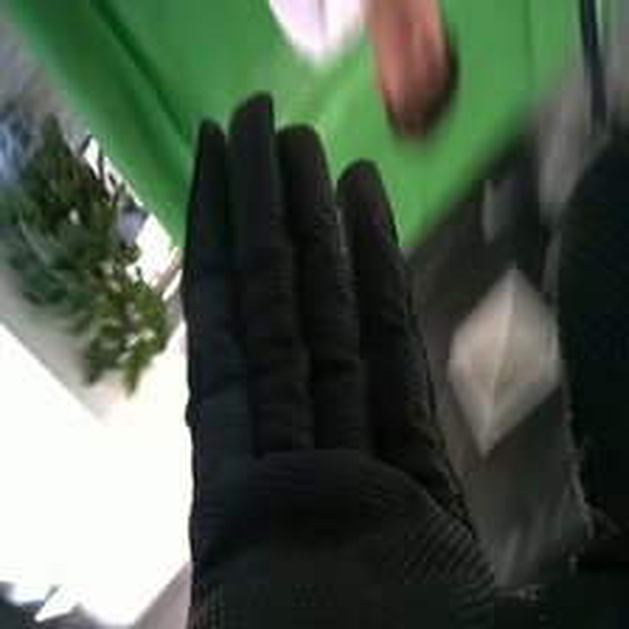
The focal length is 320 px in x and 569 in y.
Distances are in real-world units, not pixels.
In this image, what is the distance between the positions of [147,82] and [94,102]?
181mm

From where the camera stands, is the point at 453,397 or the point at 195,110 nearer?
the point at 195,110

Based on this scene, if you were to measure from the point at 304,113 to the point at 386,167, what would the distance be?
14.80 inches

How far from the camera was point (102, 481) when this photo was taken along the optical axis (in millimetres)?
2536

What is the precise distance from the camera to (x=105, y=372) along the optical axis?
2443 mm

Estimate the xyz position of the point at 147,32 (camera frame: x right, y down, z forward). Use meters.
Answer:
(-0.594, -0.550, 1.100)

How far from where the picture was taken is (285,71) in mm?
1221

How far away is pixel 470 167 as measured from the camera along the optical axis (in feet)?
4.570

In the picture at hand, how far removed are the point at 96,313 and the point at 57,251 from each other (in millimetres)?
363

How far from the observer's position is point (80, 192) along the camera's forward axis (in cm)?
231.4

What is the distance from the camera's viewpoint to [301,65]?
122.1 centimetres

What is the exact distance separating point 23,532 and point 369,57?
3.170 m

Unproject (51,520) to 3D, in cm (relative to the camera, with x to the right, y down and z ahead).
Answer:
(-210.8, 93.4, 249.9)

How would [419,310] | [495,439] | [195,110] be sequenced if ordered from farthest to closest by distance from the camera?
[419,310]
[495,439]
[195,110]

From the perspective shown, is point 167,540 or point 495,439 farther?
point 167,540

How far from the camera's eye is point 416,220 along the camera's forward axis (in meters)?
1.464

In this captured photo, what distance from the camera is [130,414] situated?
2.534 meters

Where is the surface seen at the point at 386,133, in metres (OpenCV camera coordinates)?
(0.289, -0.423, 1.333)

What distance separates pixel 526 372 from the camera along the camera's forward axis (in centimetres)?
195.9

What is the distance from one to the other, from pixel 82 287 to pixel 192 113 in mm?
1755

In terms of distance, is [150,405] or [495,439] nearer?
[495,439]

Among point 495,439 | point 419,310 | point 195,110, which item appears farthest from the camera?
point 419,310

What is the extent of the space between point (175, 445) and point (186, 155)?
6.221 feet
